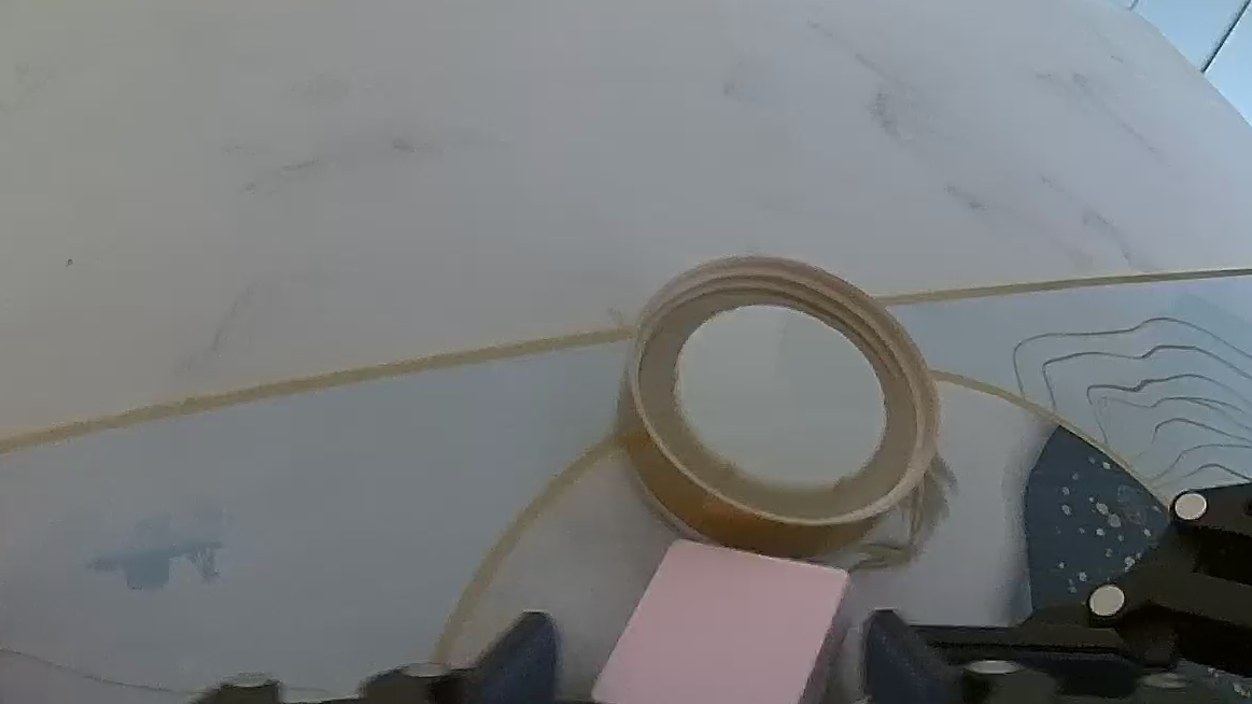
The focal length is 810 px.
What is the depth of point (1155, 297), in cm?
28.4
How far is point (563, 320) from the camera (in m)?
0.213
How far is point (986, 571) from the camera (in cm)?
20.1
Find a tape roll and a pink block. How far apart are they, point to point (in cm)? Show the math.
Tape roll: at (729, 504), depth: about 17.3 cm
Pink block: at (729, 635), depth: about 15.4 cm
Difference in the image plane: about 2.4 cm
Depth difference = 17.3 - 15.4 = 1.9 cm
Distance = sqrt(difference in the image plane^2 + depth difference^2) = sqrt(2.4^2 + 1.9^2) = 3.1 cm
